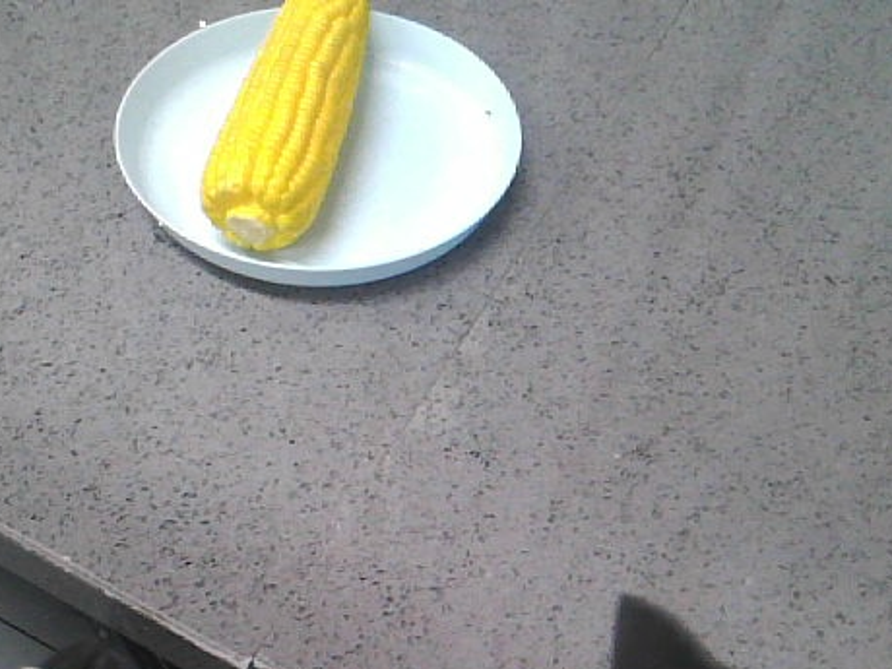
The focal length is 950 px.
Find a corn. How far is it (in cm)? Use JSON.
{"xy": [286, 115], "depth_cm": 39.6}
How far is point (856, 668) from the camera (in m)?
0.321
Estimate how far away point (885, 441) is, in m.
0.373
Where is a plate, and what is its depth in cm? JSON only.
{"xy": [427, 167], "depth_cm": 45.1}
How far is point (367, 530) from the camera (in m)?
0.344
